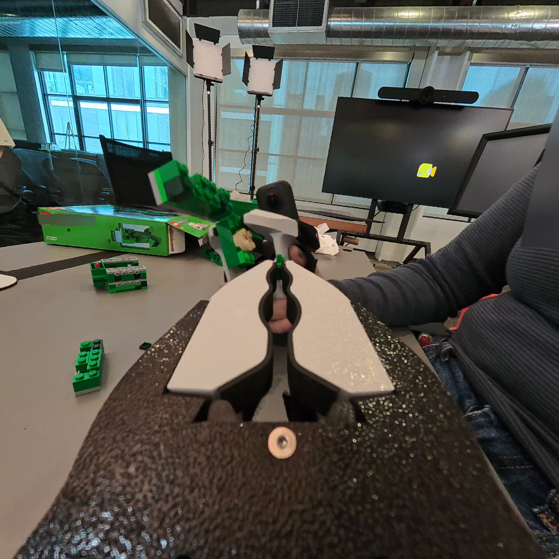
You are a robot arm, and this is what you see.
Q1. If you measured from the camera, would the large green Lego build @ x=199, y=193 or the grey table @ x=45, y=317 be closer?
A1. The large green Lego build

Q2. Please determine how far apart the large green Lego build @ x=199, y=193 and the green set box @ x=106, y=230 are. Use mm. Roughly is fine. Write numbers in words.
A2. Five hundred eight millimetres

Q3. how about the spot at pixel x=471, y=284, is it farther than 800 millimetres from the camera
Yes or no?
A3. No

